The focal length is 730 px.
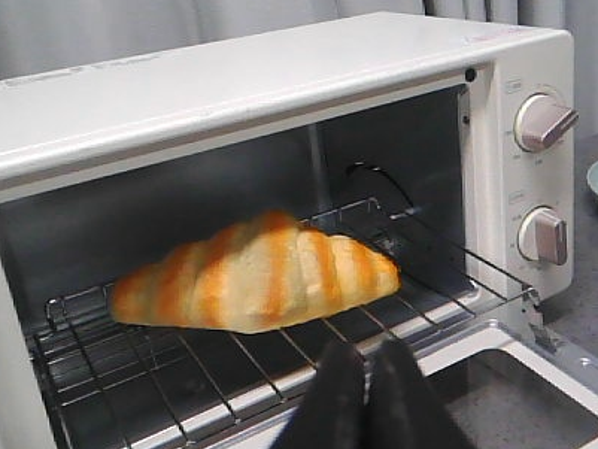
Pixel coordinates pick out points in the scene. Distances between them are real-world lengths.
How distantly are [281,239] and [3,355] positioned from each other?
5.51 inches

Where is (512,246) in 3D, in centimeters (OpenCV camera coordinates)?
(13.1, 1.4, 44.4)

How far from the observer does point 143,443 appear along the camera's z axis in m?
0.39

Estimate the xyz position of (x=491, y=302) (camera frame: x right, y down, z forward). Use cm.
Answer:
(12.2, 4.9, 46.0)

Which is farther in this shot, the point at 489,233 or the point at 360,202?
the point at 360,202

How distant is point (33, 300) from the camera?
1.668 feet

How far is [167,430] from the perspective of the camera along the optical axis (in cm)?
39.7

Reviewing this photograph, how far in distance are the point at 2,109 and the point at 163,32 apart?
0.811 ft

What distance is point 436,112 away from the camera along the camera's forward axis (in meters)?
0.46

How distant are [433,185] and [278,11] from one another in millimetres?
249

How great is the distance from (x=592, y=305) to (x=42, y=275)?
1.242 feet

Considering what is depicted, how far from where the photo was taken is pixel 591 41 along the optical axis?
85.0cm

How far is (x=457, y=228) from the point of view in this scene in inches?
18.82

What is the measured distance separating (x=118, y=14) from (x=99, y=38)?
0.079 feet

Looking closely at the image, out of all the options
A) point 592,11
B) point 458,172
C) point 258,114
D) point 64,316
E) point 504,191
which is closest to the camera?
point 258,114

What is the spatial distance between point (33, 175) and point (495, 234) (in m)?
0.26

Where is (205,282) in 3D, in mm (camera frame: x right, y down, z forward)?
(-48, 30, 389)

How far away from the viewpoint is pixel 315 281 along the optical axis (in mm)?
385

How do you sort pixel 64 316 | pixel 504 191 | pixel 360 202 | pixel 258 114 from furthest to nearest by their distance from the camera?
pixel 360 202 → pixel 64 316 → pixel 504 191 → pixel 258 114

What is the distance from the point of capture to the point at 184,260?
0.40 metres

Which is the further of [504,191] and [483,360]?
[483,360]

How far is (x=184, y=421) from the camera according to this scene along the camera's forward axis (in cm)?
40.1

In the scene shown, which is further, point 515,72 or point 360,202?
point 360,202
